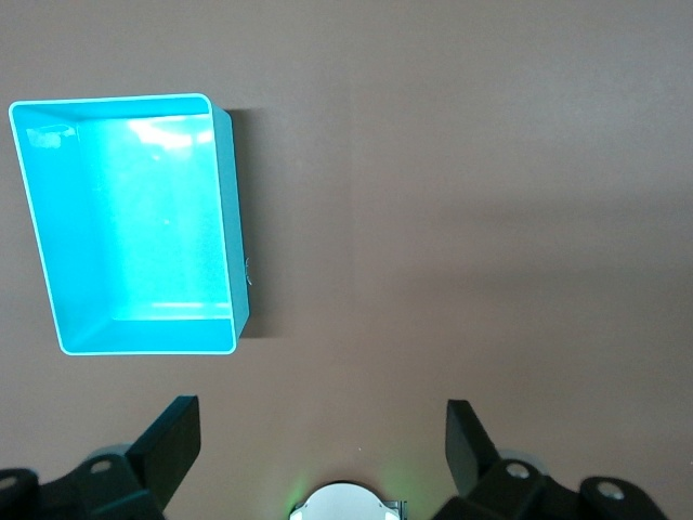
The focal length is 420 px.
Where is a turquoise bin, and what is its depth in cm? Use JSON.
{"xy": [226, 217], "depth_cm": 55.1}
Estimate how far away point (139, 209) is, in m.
0.609
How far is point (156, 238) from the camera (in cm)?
61.8
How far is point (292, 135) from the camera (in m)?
0.575
